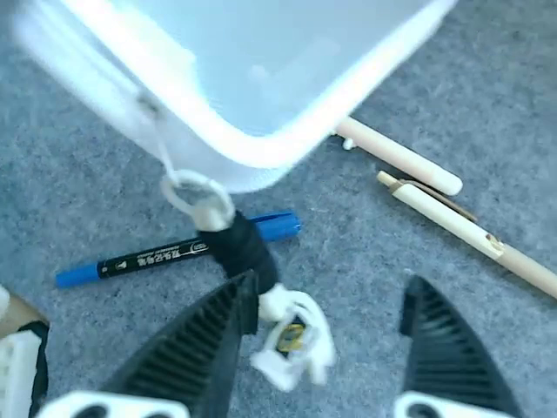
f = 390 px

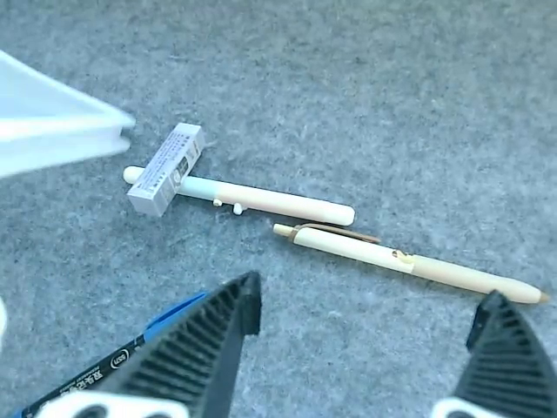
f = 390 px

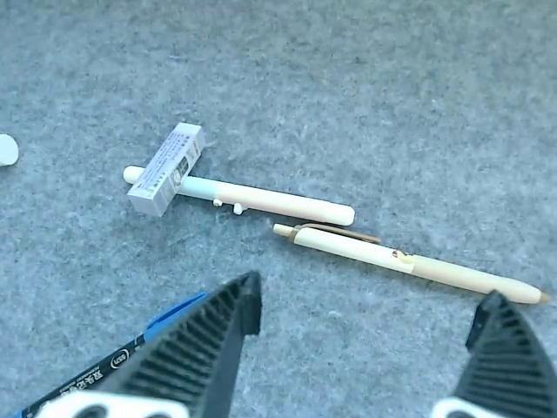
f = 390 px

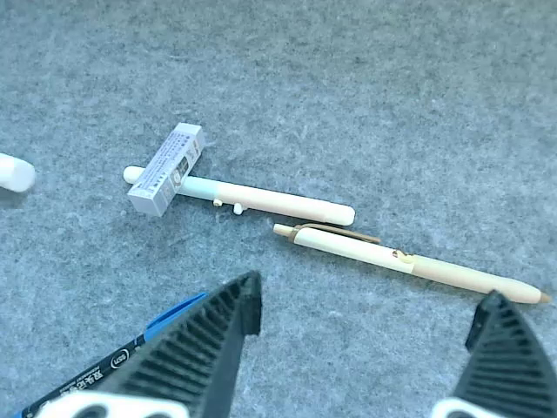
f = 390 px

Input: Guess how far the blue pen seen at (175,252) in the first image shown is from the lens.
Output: The depth is 8 inches.
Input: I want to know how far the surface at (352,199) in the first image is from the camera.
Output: Roughly 9 inches from the viewpoint.
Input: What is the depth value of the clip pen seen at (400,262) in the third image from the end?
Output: It's about 8 inches away.
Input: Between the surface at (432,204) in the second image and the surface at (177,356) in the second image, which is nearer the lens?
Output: The surface at (177,356) in the second image is nearer the lens.
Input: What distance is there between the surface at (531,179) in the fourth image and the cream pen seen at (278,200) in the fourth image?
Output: The distance is about 5 inches.
